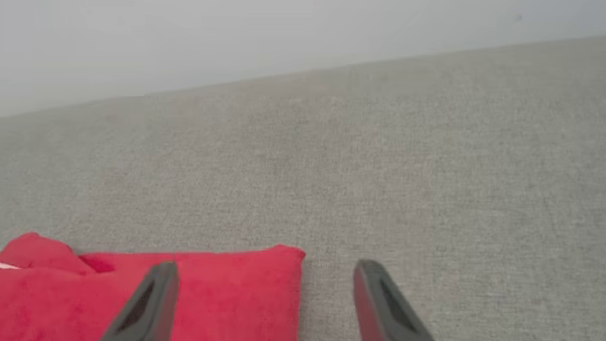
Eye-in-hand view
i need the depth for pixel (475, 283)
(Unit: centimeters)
21.3 centimeters

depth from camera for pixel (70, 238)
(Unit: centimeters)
29.0 centimeters

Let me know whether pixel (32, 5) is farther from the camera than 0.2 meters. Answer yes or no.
yes

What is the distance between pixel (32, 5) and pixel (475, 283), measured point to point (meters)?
0.651 meters

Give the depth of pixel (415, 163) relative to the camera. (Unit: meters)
0.282 meters

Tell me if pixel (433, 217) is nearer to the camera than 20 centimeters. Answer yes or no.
no

